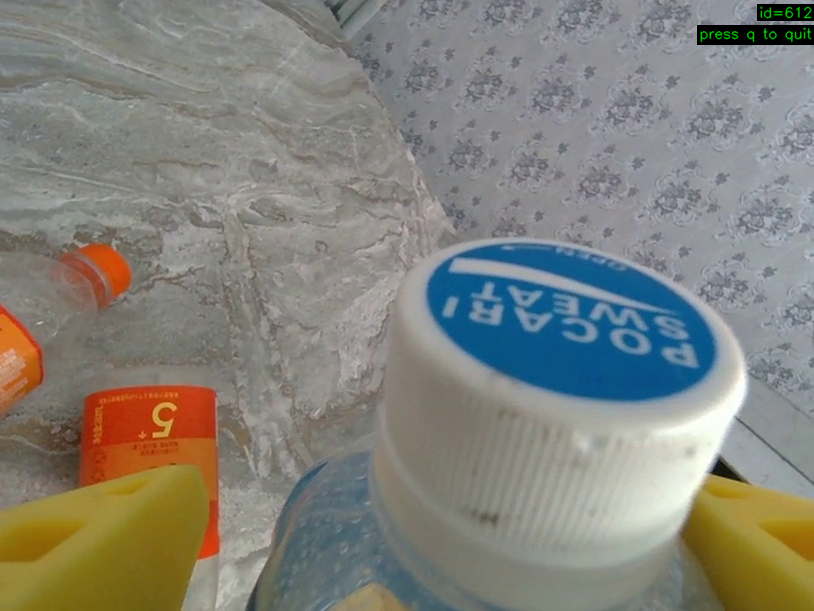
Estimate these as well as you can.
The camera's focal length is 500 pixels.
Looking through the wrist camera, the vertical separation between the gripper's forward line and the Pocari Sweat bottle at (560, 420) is 4.2 centimeters up.
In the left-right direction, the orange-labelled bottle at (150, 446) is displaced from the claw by 11.4 centimeters to the left.
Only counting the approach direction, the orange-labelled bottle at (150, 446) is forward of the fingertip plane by 9.4 centimeters.
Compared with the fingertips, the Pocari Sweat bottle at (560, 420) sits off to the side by 1.3 centimeters to the right.
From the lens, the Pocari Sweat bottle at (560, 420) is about 4.7 centimeters away.
